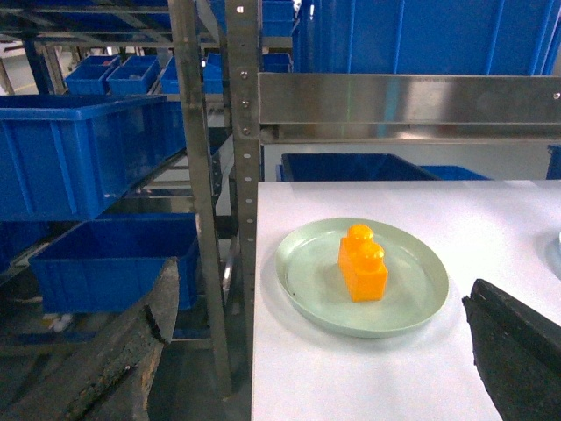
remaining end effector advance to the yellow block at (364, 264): 19.0 centimeters
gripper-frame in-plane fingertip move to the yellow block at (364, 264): Right 6.4 centimeters / down 13.8 centimeters
